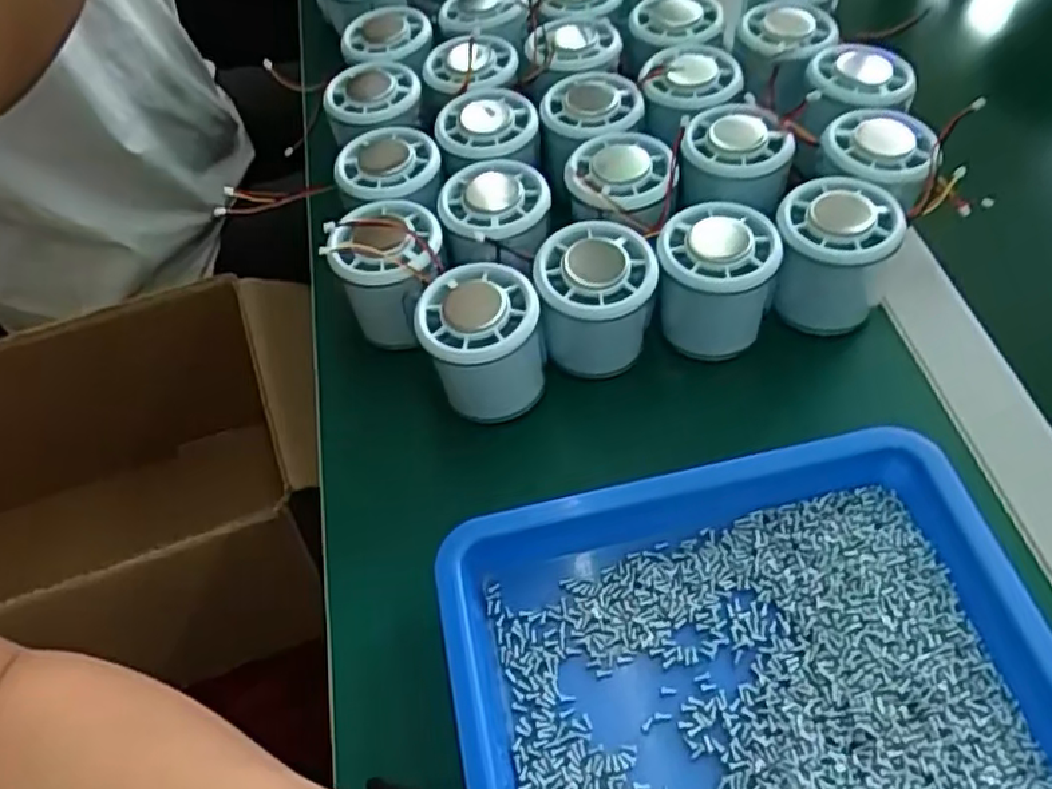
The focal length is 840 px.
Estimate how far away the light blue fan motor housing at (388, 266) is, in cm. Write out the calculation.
Edges: (386, 200), (386, 349)
True span ≈ 7.8 cm
Span in pixels = 349 − 200 = 149 px
Depth = focal length × true span / span in pixels = 840 × 7.8 / 149 = 44.0 cm
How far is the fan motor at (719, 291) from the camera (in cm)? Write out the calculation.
Edges: (719, 201), (719, 361)
True span ≈ 7.9 cm
Span in pixels = 361 − 201 = 160 px
Depth = focal length × true span / span in pixels = 840 × 7.9 / 160 = 41.5 cm
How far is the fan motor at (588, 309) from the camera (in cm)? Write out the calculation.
Edges: (596, 220), (596, 379)
True span ≈ 7.8 cm
Span in pixels = 379 − 220 = 159 px
Depth = focal length × true span / span in pixels = 840 × 7.8 / 159 = 41.2 cm
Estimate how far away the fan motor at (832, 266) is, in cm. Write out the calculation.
Edges: (840, 176), (840, 334)
True span ≈ 7.9 cm
Span in pixels = 334 − 176 = 158 px
Depth = focal length × true span / span in pixels = 840 × 7.9 / 158 = 42.0 cm
